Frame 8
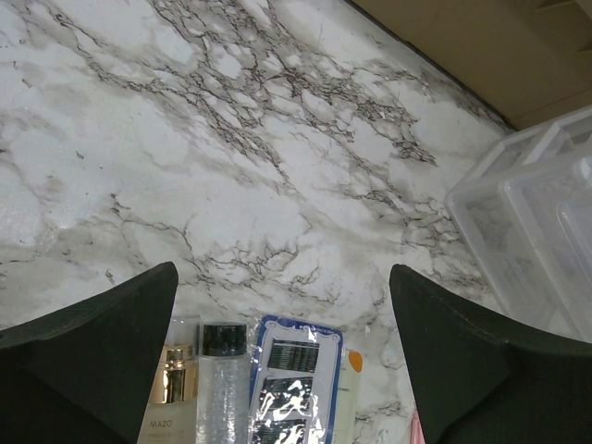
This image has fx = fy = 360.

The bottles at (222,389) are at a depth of 23.5cm.
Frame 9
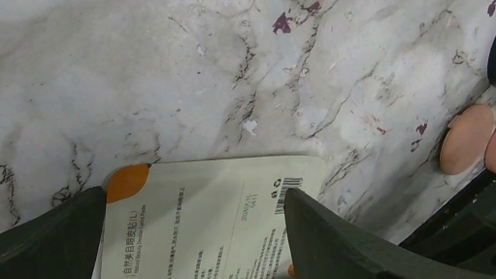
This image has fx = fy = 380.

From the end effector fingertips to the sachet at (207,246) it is 5.3cm.
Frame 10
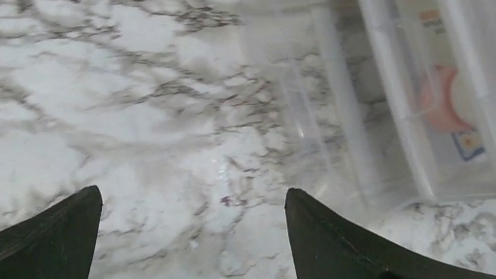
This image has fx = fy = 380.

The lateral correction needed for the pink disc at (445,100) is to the right.
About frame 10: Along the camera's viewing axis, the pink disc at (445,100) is 31.7cm out.
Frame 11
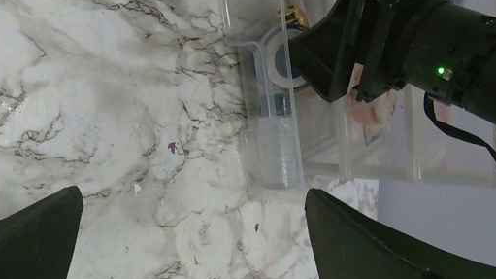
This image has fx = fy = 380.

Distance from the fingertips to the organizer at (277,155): 22.7cm.
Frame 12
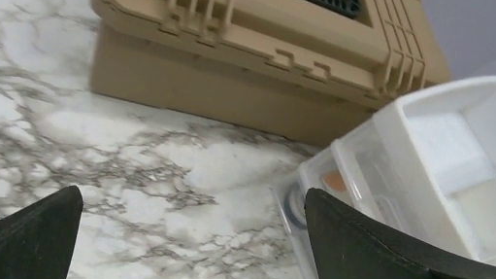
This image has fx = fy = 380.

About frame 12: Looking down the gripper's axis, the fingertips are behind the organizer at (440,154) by 17.2cm.
